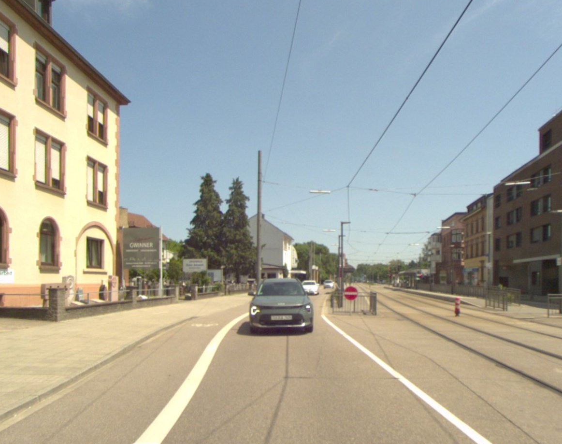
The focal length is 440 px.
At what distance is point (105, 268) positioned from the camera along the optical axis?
74.7ft

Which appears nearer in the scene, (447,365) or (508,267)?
(447,365)

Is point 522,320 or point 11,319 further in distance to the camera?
point 522,320

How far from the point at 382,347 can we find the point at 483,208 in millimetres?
63384

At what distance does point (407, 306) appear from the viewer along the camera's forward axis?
84.3 feet

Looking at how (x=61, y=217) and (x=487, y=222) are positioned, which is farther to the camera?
(x=487, y=222)

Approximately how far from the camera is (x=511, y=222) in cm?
5545

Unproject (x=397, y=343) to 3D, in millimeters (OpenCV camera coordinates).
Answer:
(2943, 3089, 10752)

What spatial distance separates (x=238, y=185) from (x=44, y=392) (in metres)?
58.3

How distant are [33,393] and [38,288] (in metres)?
12.6

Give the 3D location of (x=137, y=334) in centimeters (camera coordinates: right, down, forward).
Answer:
(-420, 329, 1248)

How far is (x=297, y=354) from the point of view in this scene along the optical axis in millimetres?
9363

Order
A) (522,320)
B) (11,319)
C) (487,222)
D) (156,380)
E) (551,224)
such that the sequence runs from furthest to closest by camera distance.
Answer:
(487,222), (551,224), (522,320), (11,319), (156,380)

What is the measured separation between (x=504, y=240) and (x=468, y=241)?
18008 millimetres

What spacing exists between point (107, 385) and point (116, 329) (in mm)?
6781

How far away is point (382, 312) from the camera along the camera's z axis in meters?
20.9

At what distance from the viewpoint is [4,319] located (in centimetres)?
1351

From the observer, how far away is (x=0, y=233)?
15647mm

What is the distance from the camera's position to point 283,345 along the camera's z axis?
10522 millimetres

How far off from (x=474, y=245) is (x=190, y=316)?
63.3 meters

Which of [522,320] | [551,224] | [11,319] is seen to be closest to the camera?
[11,319]

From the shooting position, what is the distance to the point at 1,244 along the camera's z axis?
1561 centimetres

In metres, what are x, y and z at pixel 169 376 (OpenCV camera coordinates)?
(-1.95, 2.70, 7.36)
